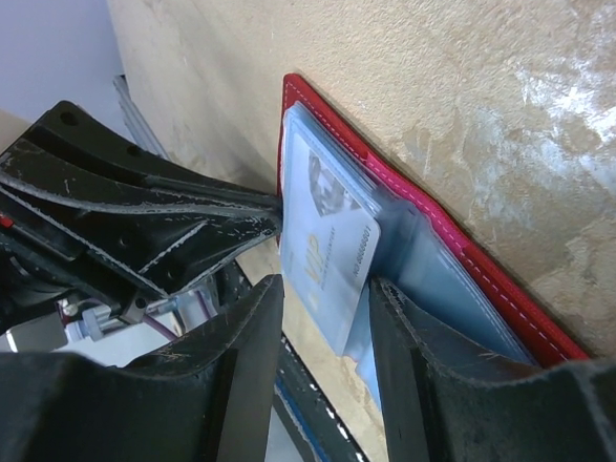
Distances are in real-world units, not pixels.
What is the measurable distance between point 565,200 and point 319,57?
97mm

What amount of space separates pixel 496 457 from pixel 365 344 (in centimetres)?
12.6

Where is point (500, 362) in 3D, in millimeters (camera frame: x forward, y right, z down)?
(66, 32, 22)

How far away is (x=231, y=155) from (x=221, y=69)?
5.4cm

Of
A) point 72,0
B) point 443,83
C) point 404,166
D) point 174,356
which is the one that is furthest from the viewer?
point 72,0

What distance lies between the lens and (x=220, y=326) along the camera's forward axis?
0.096m

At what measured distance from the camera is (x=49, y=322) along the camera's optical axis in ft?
4.035

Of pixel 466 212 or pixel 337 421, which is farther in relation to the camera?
pixel 337 421

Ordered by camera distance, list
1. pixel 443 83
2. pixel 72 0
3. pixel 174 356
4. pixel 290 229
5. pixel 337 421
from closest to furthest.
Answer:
pixel 174 356 → pixel 443 83 → pixel 290 229 → pixel 337 421 → pixel 72 0

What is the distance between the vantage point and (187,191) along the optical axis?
19.7cm

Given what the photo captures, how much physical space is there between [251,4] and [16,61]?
1.634 feet

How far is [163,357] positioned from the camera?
0.076 m

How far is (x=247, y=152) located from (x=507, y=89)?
172mm

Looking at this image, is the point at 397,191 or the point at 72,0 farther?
the point at 72,0

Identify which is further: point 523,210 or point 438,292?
point 438,292

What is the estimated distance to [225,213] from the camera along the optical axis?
0.629 feet

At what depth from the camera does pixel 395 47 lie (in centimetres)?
11.3

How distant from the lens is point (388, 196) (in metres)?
0.124

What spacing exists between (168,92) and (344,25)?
10.84 inches

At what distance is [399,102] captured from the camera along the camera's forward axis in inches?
4.64

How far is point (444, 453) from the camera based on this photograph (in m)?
0.061

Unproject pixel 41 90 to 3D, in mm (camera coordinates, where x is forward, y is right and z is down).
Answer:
(564, -356, -187)

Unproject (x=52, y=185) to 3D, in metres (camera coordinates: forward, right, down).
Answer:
(0.180, -0.109, -0.020)
